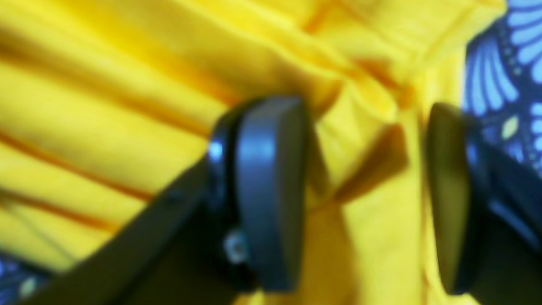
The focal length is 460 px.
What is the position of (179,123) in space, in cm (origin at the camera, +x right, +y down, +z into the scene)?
(-2.0, -0.6, 10.9)

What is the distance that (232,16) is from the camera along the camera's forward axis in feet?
0.35

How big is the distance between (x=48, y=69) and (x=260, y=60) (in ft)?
0.15

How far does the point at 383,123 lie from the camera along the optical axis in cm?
10.5

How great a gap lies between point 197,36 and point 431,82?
0.180ft

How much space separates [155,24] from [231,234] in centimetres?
5.0

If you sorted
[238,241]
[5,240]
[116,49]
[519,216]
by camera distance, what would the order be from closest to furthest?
[519,216] < [238,241] < [116,49] < [5,240]

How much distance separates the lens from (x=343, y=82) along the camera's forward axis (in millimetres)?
107

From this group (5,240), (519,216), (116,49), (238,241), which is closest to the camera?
(519,216)

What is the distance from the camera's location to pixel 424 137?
10.3cm

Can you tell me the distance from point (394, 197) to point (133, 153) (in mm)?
60

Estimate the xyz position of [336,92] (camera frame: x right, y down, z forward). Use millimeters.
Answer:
(16, -14, 107)

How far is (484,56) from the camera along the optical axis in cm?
10.9

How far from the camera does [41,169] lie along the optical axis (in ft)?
0.41

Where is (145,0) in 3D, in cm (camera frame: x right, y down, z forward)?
(-2.6, -3.2, 10.5)

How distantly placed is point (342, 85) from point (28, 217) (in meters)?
0.08

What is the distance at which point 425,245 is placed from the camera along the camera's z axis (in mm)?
105

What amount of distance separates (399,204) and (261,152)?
0.04 meters

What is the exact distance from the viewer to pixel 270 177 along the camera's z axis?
8.2 centimetres

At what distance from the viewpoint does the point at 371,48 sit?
0.349 ft

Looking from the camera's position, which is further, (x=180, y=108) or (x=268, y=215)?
(x=180, y=108)

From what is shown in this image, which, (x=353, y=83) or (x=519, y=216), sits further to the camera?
(x=353, y=83)

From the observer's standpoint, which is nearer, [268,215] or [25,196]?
[268,215]
